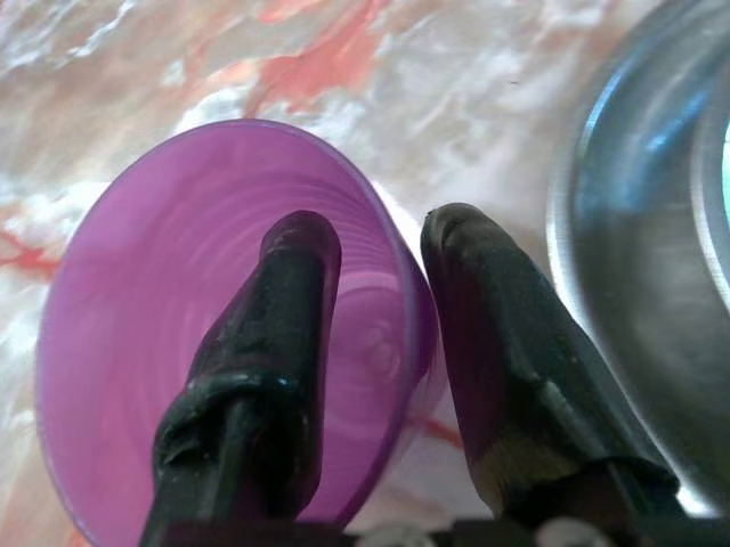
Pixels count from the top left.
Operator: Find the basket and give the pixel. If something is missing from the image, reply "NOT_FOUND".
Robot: NOT_FOUND
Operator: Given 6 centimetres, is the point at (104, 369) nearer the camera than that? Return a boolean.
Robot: false
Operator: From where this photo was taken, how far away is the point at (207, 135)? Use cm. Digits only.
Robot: 12
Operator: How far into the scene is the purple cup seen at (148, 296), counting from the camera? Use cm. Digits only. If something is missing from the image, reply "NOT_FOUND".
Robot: 14
